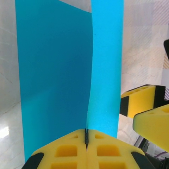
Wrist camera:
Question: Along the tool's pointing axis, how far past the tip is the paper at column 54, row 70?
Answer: Still 5.0 centimetres.

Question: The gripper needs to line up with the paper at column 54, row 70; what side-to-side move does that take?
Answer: Something like 2.9 centimetres left.

